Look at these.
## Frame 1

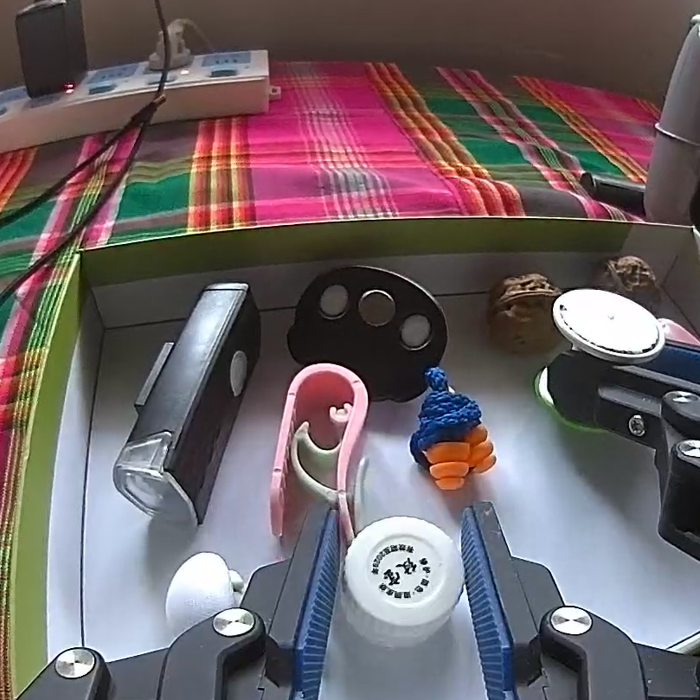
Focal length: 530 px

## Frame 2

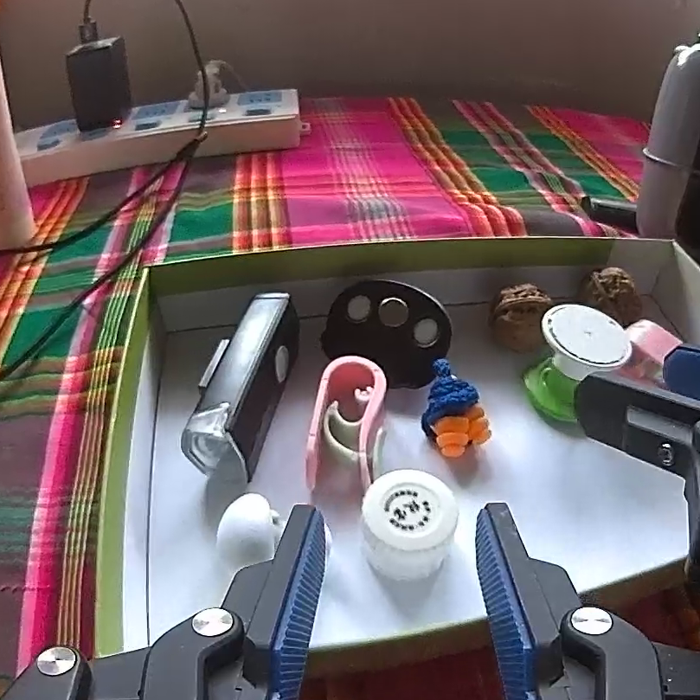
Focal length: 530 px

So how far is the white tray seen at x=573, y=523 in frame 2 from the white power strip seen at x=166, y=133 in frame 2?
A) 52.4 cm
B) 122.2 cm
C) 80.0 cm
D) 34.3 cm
D
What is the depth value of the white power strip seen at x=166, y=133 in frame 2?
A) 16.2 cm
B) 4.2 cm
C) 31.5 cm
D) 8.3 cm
C
